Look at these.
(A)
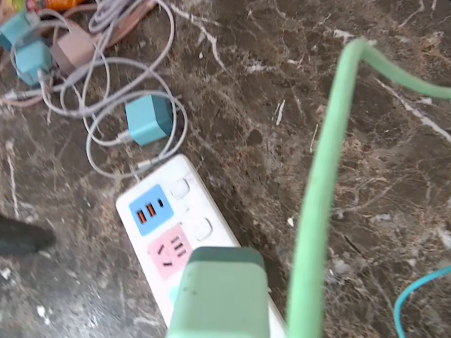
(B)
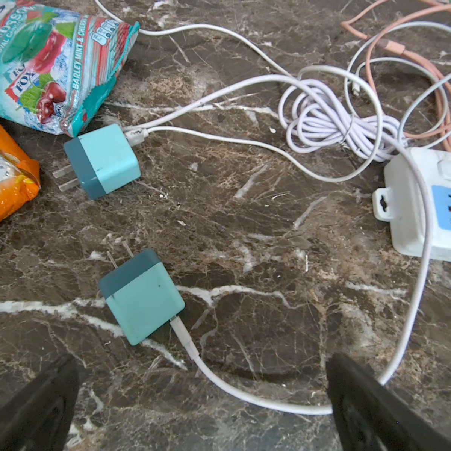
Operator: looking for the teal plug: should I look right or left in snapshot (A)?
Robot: Left.
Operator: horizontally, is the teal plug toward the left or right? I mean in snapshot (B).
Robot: Left.
